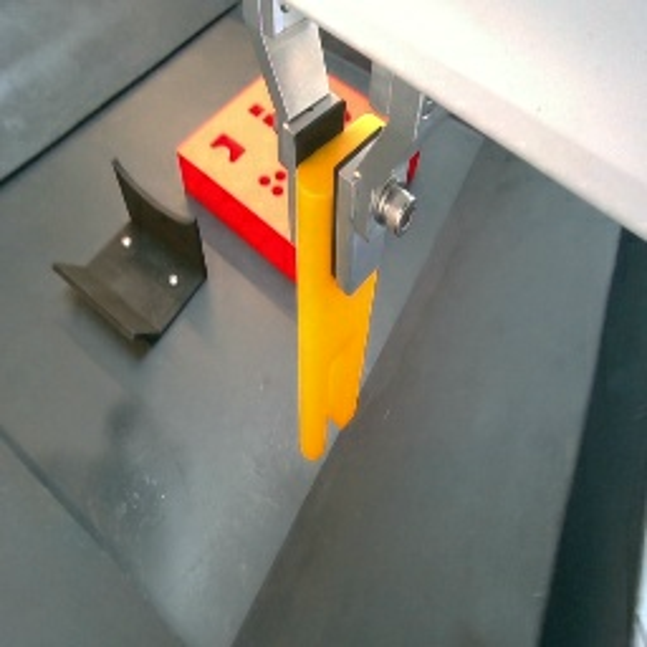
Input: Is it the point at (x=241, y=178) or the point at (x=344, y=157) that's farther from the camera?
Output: the point at (x=241, y=178)
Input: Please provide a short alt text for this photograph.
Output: A metal gripper holds a yellow object above a grey surface, near a red block with cutouts and a black bracket.
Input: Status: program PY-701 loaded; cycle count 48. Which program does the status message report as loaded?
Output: The status message reports that program PY-701 is loaded.
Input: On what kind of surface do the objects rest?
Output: A flat, dark grey surface
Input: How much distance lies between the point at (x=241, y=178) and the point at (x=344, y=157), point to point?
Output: roughly 14.2 in
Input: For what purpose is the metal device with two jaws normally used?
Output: Gripping and holding objects
